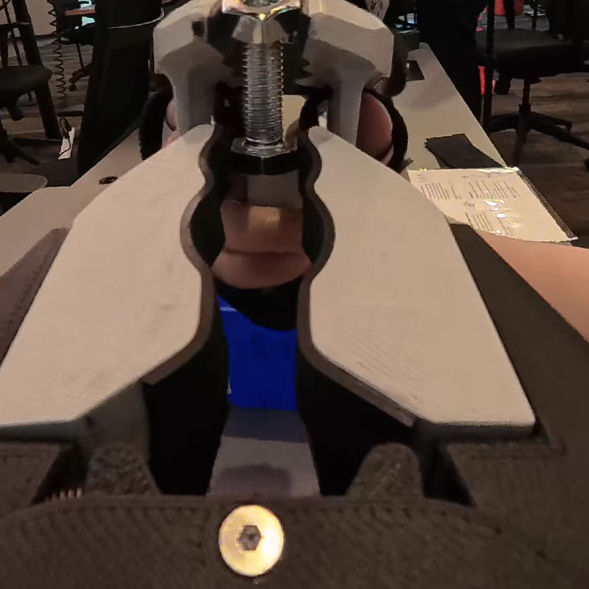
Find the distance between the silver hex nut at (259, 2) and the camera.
100 mm

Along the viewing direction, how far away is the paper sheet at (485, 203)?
695 mm

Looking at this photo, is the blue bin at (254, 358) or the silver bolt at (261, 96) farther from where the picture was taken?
the blue bin

